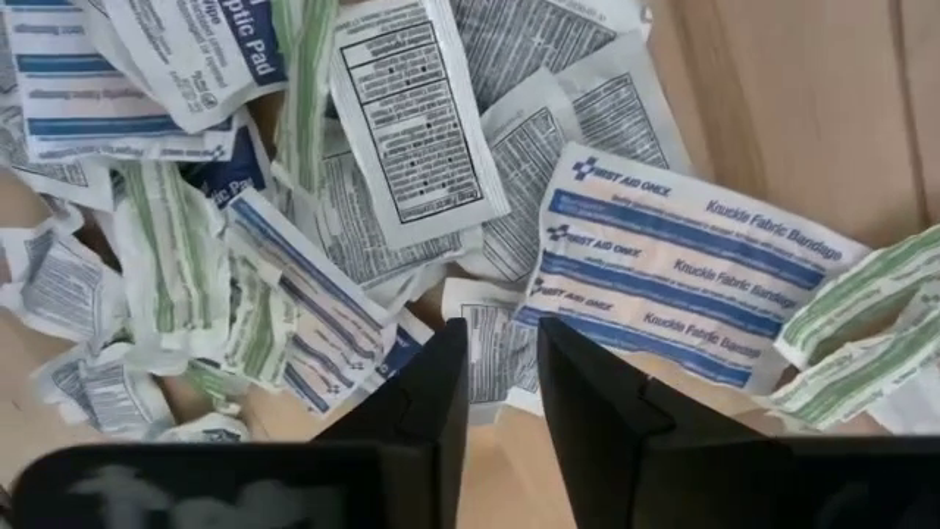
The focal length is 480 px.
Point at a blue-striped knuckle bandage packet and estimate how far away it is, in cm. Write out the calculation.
Pixel: (691, 265)
Edges: (540, 231), (797, 308)
Span in the image = √((797 - 540)² + (308 - 231)²) = 268 px
True span ≈ 7.5 cm
Distance = focal length × true span / span in the image = 480 × 7.5 / 268 = 13.4 cm
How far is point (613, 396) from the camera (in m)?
0.069
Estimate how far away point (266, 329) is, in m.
0.140
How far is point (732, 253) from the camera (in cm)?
12.5
